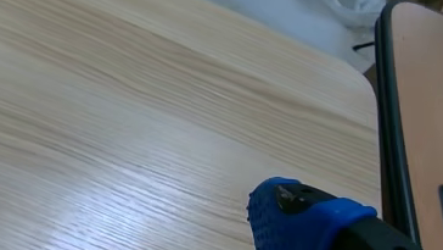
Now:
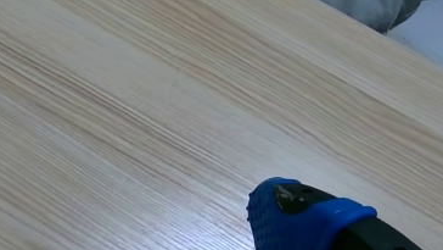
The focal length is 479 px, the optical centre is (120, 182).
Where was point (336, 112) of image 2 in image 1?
[132, 55]
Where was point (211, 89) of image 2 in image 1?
[9, 46]
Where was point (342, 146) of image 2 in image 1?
[140, 85]
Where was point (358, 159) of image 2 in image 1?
[155, 94]
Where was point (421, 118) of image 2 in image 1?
[210, 53]
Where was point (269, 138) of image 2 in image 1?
[70, 85]
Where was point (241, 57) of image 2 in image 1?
[38, 14]
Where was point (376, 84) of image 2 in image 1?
[168, 27]
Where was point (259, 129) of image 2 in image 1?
[60, 78]
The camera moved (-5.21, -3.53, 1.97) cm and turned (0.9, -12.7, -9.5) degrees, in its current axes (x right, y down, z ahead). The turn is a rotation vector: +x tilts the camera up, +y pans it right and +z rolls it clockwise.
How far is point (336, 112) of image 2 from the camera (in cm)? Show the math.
Same point in image 1: (132, 55)
Lens distortion: small
Without the rotation = (132, 55) rotated by (-0.9, 12.7, 9.5) degrees = (261, 71)
Parallax in x = 261 - 336 = -75 px
Pixels from centre = 261 - 120 = 141 px
Depth = (focal length × move right - pixels from centre × move ahead) / parallax = (479 × (-5.21) - 141 × 1.97) / (-75) = (-2495.59 - 277.77) / (-75) = -2773.36 / (-75) = 37.0 cm
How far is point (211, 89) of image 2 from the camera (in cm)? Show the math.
Same point in image 1: (9, 46)
Lens distortion: small
Without the rotation = (9, 46) rotated by (-0.9, 12.7, 9.5) degrees = (139, 49)
Parallax in x = 139 - 211 = -72 px
Pixels from centre = 139 - 120 = 19 px
Depth = (focal length × move right - pixels from centre × move ahead) / parallax = (479 × (-5.21) - 19 × 1.97) / (-72) = (-2495.59 - 37.43) / (-72) = -2533.02 / (-72) = 35.2 cm
